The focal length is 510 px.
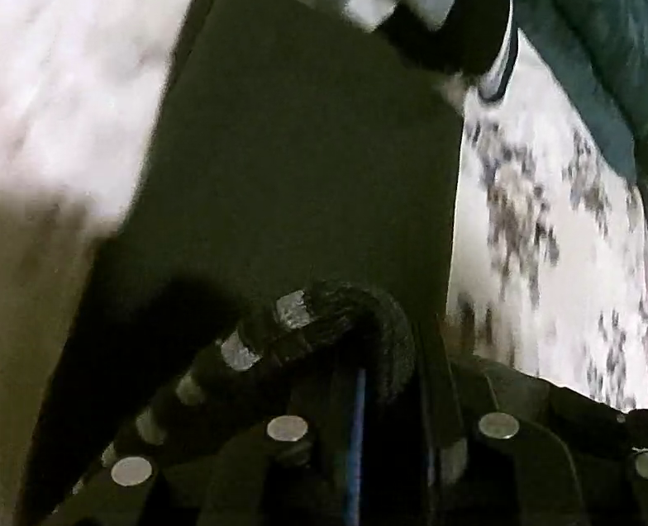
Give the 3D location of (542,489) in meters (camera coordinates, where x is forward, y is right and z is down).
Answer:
(0.063, 0.029, 0.033)

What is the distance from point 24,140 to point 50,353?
96mm

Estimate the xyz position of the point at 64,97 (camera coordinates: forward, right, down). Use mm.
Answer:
(220, -131, -76)

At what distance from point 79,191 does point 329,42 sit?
0.637 feet

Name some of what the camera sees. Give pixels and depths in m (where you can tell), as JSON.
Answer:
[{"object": "dark garment", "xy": [316, 147]}, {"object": "dark teal quilted jacket", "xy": [630, 31], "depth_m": 0.642}]

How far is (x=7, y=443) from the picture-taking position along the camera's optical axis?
177mm

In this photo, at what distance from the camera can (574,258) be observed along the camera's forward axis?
590 mm

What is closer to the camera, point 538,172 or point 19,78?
point 19,78

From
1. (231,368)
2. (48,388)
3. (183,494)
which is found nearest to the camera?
(183,494)

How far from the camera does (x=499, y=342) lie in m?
0.43

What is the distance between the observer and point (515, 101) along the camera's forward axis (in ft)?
1.84

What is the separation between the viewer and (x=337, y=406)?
89 mm

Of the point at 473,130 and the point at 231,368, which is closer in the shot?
the point at 231,368

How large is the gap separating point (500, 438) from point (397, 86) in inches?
12.66

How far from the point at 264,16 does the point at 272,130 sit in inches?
3.10

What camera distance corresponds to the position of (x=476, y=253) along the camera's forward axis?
438mm

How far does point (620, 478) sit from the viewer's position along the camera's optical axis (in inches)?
2.63

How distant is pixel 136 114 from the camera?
0.25 metres
